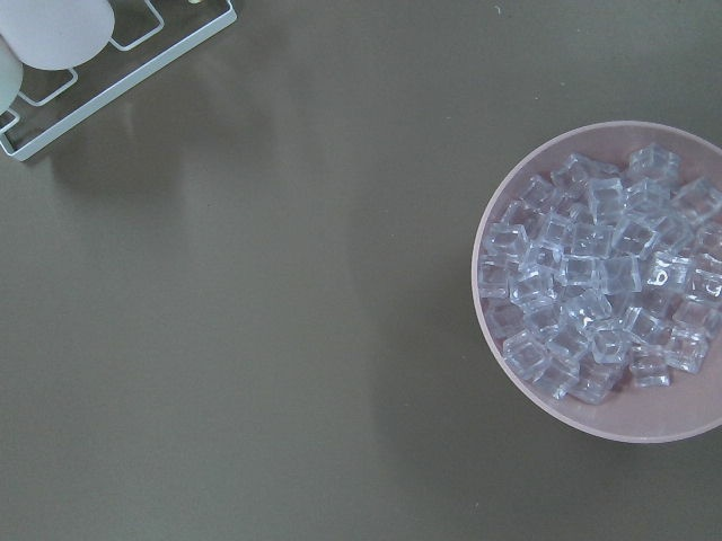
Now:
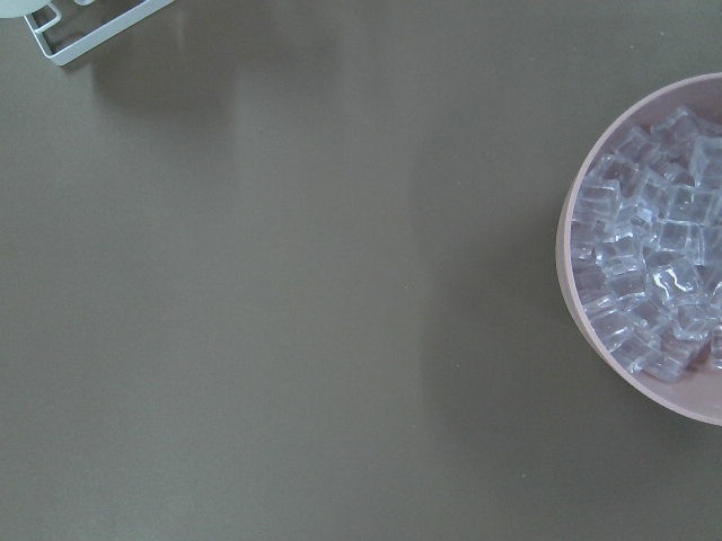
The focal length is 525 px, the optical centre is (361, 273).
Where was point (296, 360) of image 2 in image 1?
[254, 413]
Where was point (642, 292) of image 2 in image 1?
[555, 324]
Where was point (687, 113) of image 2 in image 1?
[577, 159]
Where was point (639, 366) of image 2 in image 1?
[563, 392]
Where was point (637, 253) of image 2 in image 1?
[546, 289]
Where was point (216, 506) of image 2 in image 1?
out of view
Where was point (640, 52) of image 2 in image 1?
[544, 102]
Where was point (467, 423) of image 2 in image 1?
[419, 459]
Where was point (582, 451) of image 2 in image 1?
[530, 476]
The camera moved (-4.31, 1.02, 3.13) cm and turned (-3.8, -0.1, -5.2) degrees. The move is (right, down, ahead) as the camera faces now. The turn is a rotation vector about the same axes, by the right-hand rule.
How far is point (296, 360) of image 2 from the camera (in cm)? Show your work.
In image 1: (254, 413)
Lens distortion: small
Corrected for the turn = (254, 413) rotated by (3.8, 0.1, 5.2) degrees = (246, 366)
Shift in x = 246 - 296 = -50 px
Pixels from centre = 246 - 361 = -115 px
Depth = (focal length · move right - pixels from centre · move ahead) / shift = (525 · (-4.31) - (-115) · 3.13) / (-50) = (-2262.75 - (-359.95)) / (-50) = -1902.8 / (-50) = 38.1 cm
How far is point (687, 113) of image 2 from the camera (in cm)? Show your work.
In image 1: (577, 159)
Lens distortion: small
Corrected for the turn = (577, 159) rotated by (3.8, 0.1, 5.2) degrees = (593, 142)
Shift in x = 593 - 687 = -94 px
Pixels from centre = 593 - 361 = 232 px
Depth = (focal length · move right - pixels from centre · move ahead) / shift = (525 · (-4.31) - 232 · 3.13) / (-94) = (-2262.75 - 726.16) / (-94) = -2988.91 / (-94) = 31.8 cm
